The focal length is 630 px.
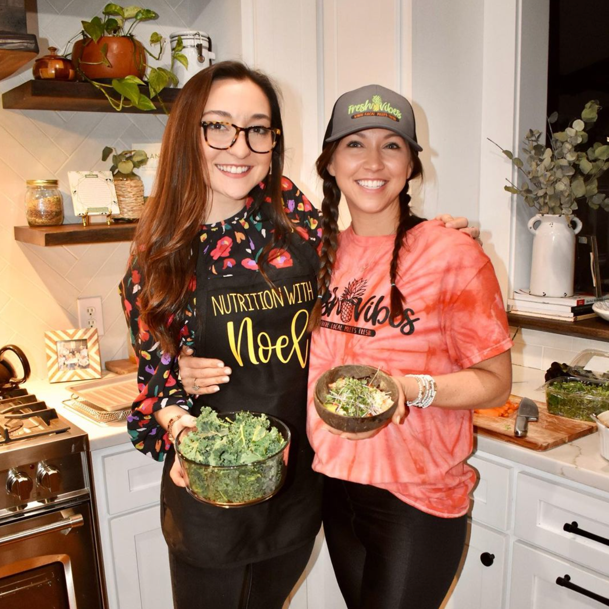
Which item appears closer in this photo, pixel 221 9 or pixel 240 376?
pixel 240 376

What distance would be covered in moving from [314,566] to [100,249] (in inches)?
53.7

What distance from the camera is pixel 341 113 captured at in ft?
4.41

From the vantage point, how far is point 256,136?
4.44 ft

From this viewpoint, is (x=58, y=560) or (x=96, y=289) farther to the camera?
(x=96, y=289)

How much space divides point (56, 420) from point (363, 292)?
41.0 inches

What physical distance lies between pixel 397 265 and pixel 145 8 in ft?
5.02

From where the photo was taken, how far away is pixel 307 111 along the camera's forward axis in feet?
7.10

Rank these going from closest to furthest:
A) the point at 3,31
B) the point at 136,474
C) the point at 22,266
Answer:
1. the point at 3,31
2. the point at 136,474
3. the point at 22,266

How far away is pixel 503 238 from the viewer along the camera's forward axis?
93.6 inches

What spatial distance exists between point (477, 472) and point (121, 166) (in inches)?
59.4

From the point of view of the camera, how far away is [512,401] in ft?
6.34

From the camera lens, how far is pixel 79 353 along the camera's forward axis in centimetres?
228

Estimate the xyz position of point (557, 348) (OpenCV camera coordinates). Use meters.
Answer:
(0.91, 0.16, 2.28)

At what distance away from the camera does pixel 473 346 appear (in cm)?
121

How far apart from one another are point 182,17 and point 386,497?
6.48 ft

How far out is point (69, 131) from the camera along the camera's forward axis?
223cm

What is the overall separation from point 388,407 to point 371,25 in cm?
153

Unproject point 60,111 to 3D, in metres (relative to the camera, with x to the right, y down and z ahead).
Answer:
(-0.85, -0.67, 2.21)

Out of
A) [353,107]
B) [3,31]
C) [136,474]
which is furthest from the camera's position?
[136,474]

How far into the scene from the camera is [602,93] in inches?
88.7

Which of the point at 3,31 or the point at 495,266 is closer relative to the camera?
the point at 3,31

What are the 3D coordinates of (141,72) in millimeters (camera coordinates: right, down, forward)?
(-532, -755, 2064)
